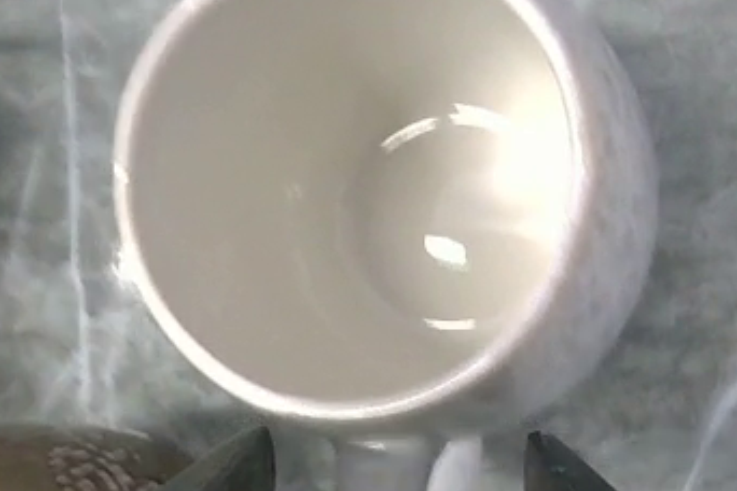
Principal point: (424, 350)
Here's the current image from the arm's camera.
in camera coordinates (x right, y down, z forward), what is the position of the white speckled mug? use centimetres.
(-0.8, -3.9, 17.9)
